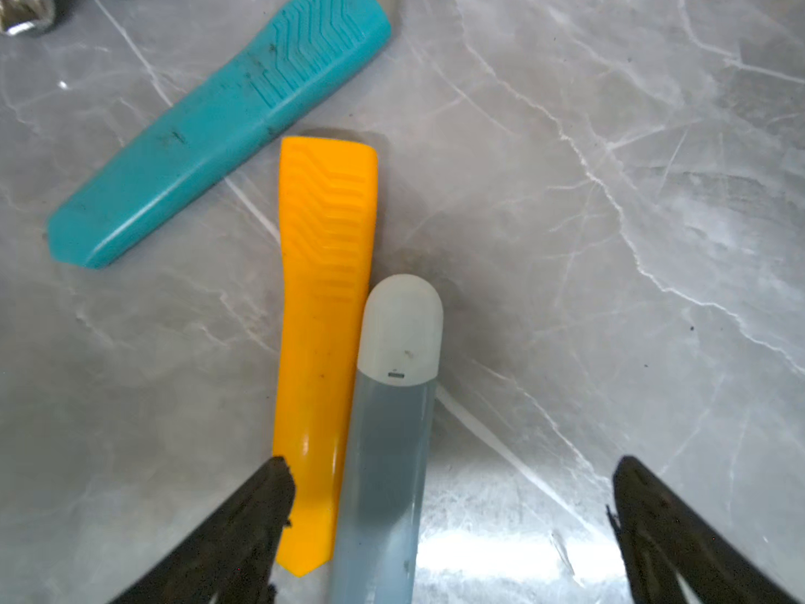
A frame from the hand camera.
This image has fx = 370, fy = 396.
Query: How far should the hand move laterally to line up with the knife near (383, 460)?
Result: About 0.022 meters to the left, I think.
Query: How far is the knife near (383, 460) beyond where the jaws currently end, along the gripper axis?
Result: About 0.018 meters, forward only.
